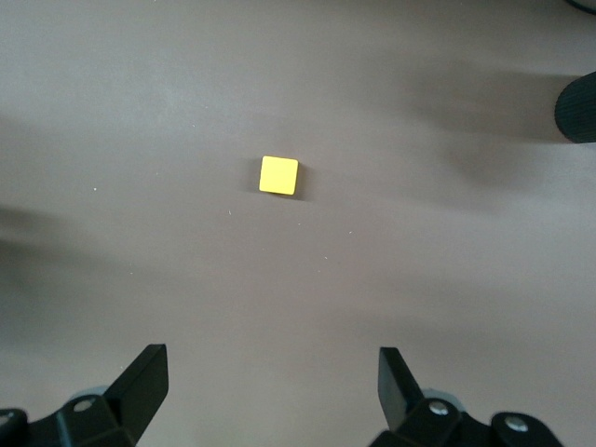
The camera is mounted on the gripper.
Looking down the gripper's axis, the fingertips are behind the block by thirty-six centimetres.
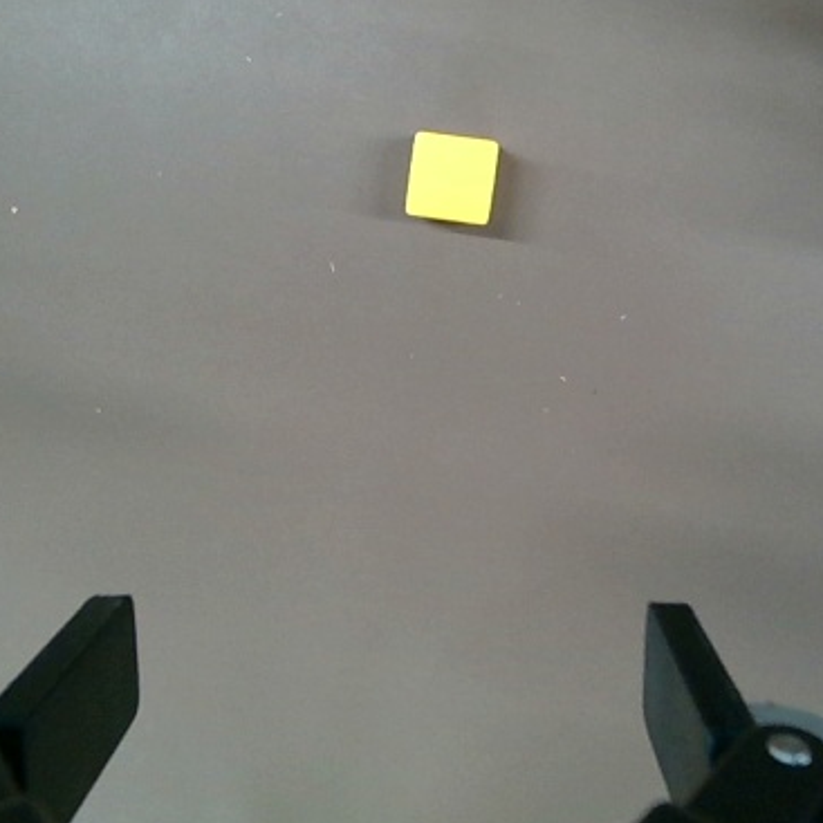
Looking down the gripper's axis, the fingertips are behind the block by thirty-six centimetres.
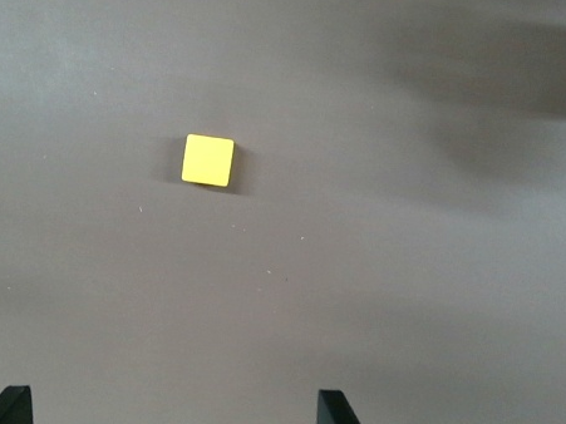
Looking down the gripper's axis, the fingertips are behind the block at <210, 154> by thirty-six centimetres.
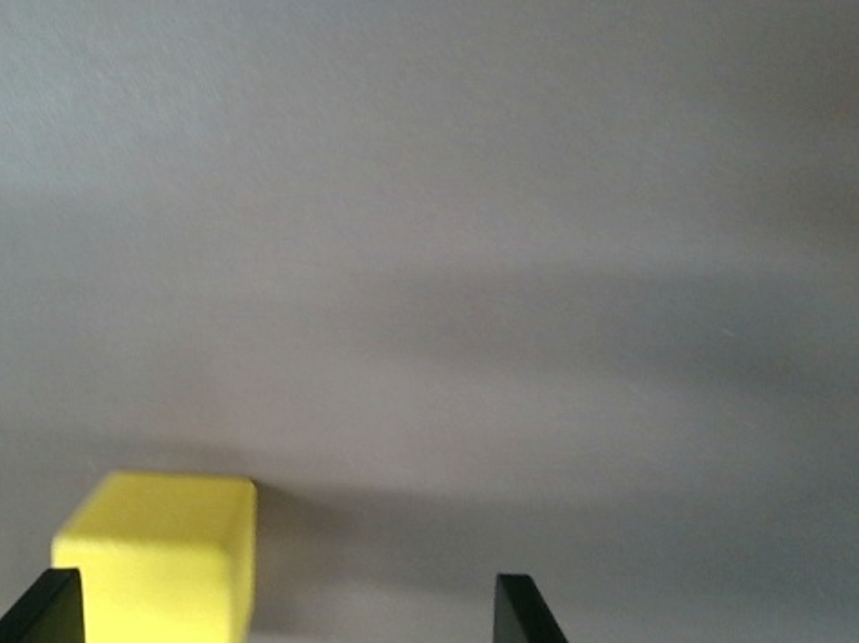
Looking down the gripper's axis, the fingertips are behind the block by three centimetres.
